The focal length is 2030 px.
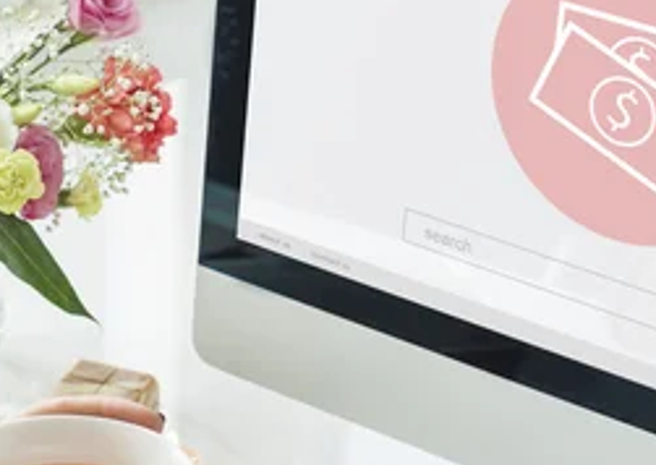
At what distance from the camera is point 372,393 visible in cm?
122

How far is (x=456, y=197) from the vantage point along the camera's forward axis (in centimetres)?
113

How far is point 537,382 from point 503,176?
125 mm

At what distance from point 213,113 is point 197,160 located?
0.51 meters

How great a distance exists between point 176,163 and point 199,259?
45 cm

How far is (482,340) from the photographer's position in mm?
1154

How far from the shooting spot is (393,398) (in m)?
1.21

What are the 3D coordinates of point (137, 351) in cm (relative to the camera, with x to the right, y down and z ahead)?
(-14, 9, 149)

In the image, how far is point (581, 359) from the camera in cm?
112

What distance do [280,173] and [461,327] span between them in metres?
0.14

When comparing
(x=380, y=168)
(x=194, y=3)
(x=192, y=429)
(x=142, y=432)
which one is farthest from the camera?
(x=194, y=3)

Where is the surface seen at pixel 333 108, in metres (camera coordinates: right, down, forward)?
(0.00, -0.07, 1.16)

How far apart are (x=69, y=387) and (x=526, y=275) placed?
1.18 ft

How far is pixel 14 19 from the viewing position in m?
1.27

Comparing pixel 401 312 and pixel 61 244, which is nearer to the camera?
pixel 401 312

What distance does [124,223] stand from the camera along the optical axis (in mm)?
1637

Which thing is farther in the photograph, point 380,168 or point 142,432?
point 380,168

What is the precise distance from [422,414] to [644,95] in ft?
0.88

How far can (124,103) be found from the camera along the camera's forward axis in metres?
1.27

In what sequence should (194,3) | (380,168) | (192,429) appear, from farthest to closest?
1. (194,3)
2. (192,429)
3. (380,168)

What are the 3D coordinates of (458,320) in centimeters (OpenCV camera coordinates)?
(7, 5, 116)

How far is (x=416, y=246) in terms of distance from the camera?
1151 mm

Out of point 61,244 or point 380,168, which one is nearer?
point 380,168
